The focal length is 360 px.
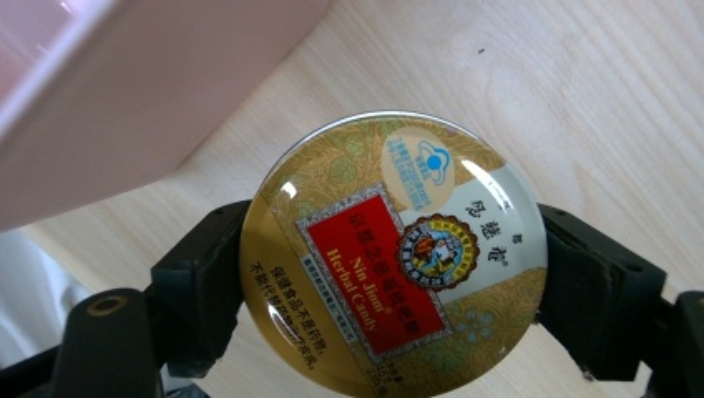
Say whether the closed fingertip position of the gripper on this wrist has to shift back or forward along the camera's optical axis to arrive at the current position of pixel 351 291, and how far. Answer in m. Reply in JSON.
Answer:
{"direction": "back", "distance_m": 0.040}

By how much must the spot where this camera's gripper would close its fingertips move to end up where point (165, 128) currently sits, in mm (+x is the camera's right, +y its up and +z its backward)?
(-79, 33, -23)

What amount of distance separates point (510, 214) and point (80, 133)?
0.347ft

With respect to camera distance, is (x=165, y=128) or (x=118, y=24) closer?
(x=118, y=24)

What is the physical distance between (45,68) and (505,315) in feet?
0.34

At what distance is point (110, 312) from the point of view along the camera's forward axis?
59mm

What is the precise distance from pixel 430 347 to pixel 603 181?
17.1 centimetres

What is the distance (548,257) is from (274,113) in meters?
0.15

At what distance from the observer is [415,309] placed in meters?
0.07

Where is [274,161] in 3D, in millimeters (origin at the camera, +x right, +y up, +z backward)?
(-41, 20, -195)

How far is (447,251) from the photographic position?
0.07 m

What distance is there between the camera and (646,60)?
0.585ft

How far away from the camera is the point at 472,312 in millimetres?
73

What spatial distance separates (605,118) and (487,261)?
16.4 cm

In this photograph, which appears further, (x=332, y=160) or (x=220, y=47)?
(x=220, y=47)

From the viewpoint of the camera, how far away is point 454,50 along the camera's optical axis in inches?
7.11

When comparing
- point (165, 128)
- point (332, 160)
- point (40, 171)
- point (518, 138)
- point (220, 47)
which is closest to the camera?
point (332, 160)

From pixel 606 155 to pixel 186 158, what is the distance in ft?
0.74

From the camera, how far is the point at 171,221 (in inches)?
8.07

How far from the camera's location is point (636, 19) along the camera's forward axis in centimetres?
17.5

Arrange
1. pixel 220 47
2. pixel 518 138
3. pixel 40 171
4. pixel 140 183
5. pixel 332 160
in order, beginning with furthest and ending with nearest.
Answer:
pixel 518 138
pixel 140 183
pixel 220 47
pixel 40 171
pixel 332 160

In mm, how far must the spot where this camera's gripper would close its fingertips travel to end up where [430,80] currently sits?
103

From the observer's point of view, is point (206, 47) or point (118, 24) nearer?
point (118, 24)

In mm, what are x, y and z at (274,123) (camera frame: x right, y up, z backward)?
(-41, 40, -191)

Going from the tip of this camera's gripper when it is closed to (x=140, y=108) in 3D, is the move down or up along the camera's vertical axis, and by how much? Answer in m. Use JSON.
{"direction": "up", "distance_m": 0.033}

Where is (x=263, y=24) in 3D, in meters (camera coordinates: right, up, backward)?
(-0.031, 0.062, -0.128)

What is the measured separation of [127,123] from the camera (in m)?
0.11
